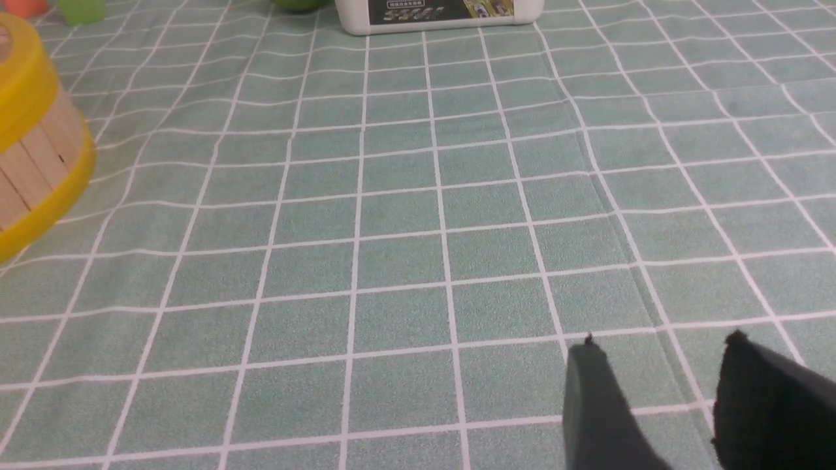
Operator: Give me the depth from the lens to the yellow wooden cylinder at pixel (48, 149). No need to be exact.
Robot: About 36 cm
